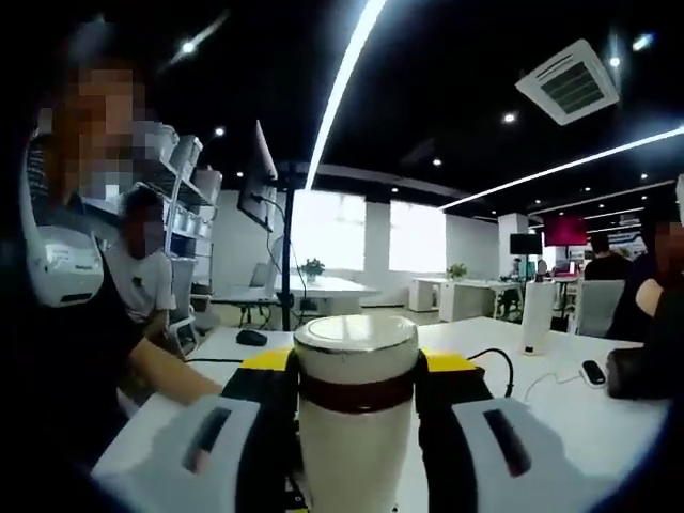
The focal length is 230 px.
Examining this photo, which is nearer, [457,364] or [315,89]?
[457,364]

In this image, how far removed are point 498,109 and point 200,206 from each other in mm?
4426

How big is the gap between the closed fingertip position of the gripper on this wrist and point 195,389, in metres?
0.322

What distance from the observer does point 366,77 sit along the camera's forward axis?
195.2 centimetres

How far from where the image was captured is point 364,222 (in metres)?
5.163

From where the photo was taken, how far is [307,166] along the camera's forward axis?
12.877 feet

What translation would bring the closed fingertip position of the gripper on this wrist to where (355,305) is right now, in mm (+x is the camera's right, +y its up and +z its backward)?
(-3, -644, -2595)

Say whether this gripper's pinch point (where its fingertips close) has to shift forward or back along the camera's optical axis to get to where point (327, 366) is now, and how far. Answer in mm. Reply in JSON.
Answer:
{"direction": "back", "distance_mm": 43}

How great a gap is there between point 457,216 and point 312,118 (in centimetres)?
475.6

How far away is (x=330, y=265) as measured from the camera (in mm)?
4787

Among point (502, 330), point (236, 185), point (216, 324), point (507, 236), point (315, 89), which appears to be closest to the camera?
point (502, 330)

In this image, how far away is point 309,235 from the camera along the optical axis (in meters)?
4.744

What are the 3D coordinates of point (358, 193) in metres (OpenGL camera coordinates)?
(0.092, 1.288, -5.229)

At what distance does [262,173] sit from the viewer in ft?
2.760

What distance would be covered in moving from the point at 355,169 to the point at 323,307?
2717 millimetres

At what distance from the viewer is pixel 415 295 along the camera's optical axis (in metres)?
4.523

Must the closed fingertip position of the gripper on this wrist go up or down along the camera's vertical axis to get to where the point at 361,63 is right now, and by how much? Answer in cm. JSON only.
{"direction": "up", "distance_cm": 196.4}

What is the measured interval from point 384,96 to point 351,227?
312.7 centimetres

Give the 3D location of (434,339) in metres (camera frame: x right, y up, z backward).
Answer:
(0.283, -0.323, -0.719)

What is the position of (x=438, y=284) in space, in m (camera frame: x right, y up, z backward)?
(1.638, -0.709, -4.149)

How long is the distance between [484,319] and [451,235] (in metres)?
5.139

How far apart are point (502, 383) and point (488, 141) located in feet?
11.734

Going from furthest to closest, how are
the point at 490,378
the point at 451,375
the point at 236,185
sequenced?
the point at 236,185, the point at 490,378, the point at 451,375

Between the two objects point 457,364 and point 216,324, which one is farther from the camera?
point 216,324

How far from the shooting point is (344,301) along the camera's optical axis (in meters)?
2.780

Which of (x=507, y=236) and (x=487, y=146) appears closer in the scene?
(x=487, y=146)

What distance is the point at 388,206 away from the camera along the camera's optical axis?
540.4 centimetres
